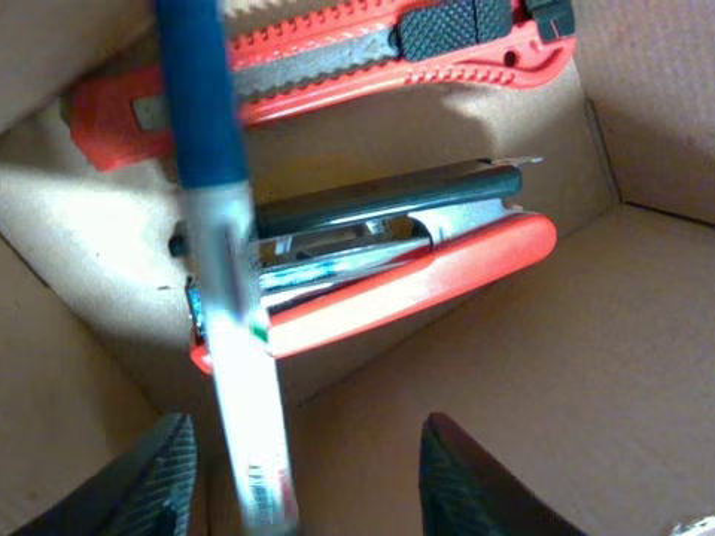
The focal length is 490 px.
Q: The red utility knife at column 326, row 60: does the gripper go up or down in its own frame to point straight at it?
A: up
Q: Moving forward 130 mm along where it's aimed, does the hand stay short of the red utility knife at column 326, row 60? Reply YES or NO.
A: NO
